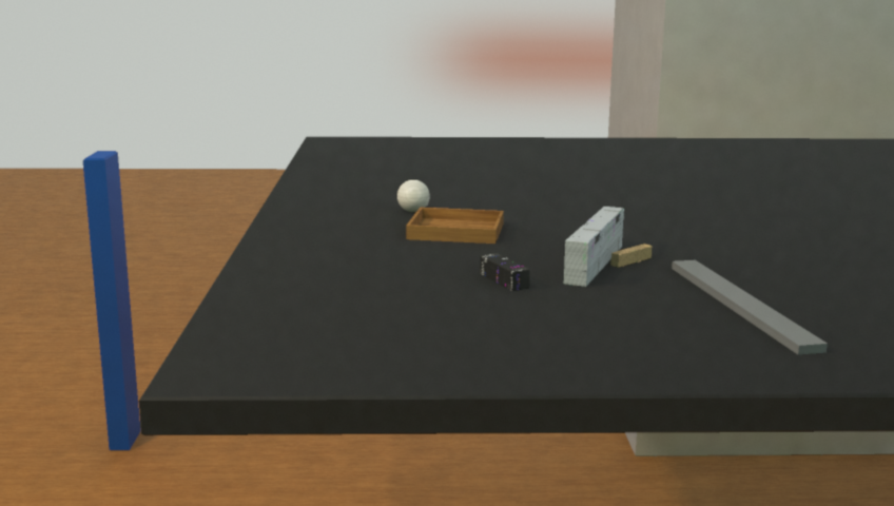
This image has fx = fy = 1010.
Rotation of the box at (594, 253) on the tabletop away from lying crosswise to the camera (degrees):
68°
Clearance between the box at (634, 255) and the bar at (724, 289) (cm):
4 centimetres
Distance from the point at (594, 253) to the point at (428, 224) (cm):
26 centimetres
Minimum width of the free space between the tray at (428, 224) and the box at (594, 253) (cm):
11 centimetres
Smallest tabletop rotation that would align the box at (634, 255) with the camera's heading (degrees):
49°
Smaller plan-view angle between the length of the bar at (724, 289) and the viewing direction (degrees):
12°
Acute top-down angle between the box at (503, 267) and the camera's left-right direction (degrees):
63°
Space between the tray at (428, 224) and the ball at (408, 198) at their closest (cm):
2 centimetres
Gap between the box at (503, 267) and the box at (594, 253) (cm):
4 centimetres
